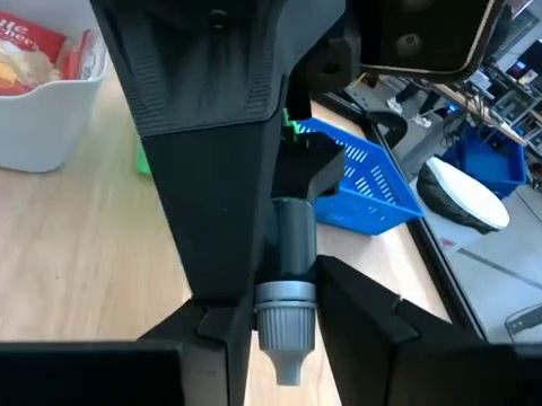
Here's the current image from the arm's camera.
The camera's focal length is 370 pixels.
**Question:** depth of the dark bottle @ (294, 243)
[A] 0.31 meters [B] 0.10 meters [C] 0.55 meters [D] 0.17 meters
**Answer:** B

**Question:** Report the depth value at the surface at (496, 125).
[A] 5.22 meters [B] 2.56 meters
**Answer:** B

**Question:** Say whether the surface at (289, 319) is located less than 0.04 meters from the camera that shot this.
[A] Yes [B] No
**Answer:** B

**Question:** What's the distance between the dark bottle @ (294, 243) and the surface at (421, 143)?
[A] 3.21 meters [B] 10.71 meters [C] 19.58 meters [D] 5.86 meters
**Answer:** A

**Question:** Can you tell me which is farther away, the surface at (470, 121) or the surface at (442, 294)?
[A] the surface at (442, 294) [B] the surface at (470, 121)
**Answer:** B

